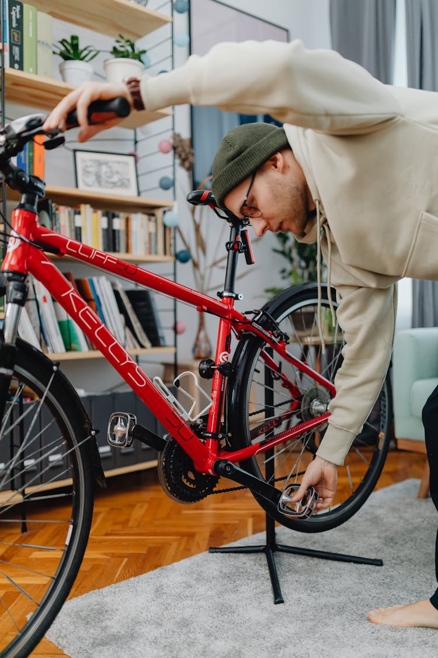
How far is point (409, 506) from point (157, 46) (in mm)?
2284

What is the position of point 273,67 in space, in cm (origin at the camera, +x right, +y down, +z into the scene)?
(6, -30, 65)

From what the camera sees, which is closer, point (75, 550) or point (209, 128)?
point (75, 550)

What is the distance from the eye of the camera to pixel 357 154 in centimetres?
77

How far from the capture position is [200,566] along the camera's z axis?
4.83 feet

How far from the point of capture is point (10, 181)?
94cm

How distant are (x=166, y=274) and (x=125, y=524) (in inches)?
50.7

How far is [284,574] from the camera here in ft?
4.68

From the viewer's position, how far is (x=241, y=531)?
1.73 meters

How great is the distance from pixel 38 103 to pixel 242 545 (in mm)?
1737

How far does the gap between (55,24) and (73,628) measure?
2.22 meters

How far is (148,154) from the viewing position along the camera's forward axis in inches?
107

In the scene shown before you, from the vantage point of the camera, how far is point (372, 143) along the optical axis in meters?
0.77

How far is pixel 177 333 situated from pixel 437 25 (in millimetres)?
2015

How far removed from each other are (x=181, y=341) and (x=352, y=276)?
1.85m

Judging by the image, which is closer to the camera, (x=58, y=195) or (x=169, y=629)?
(x=169, y=629)

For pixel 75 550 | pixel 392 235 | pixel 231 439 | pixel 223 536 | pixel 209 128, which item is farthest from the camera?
pixel 209 128

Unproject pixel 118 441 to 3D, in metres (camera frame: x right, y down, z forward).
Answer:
(-0.21, 0.23, 1.17)

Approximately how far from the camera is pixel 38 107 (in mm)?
2213

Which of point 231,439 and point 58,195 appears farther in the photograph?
point 58,195

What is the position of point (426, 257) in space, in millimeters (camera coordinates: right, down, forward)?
(312, -107, 860)

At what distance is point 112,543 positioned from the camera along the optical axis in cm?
165

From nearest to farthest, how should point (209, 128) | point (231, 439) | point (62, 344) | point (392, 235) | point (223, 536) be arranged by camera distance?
1. point (392, 235)
2. point (231, 439)
3. point (223, 536)
4. point (62, 344)
5. point (209, 128)
